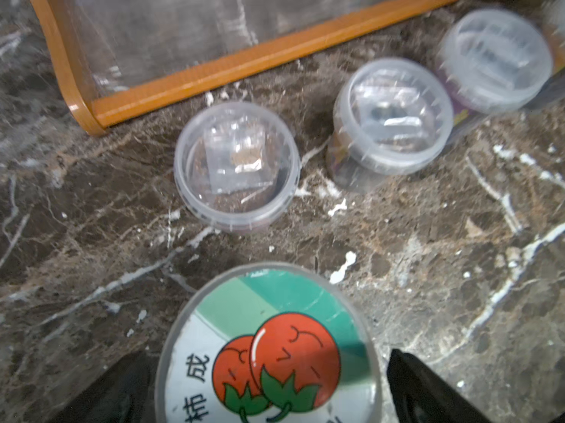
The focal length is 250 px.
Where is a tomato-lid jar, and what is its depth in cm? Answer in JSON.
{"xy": [269, 381], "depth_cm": 9.1}
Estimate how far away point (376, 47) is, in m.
0.247
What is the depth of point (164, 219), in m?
0.193
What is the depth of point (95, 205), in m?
0.193
